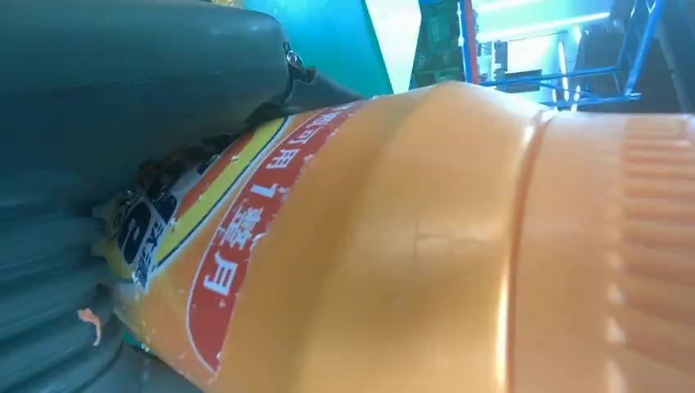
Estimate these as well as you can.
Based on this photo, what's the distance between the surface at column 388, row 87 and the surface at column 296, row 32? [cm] Looks like 50.6 centimetres.
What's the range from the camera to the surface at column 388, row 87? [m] It's about 1.034 metres away.
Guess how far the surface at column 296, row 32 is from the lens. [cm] Roughly 57.1 centimetres.
